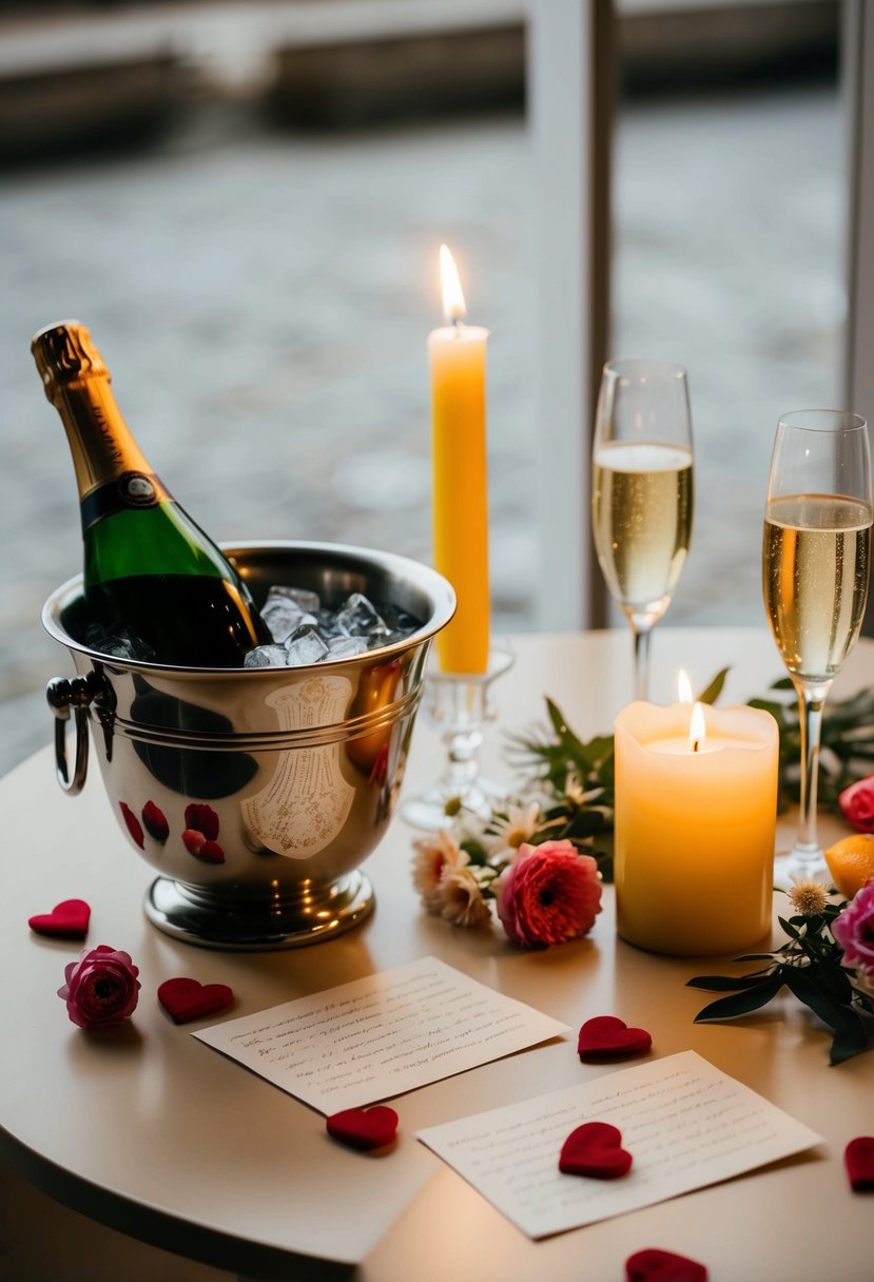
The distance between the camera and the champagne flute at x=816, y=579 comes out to 105.3 cm.
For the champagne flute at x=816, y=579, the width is 4.9 cm.
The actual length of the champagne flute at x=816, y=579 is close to 22.3 cm.
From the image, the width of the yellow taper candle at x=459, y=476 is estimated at 2.6 cm.
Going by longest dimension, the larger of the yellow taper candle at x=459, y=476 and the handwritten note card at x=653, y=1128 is the yellow taper candle.
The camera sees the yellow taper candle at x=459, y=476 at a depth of 117.6 cm.
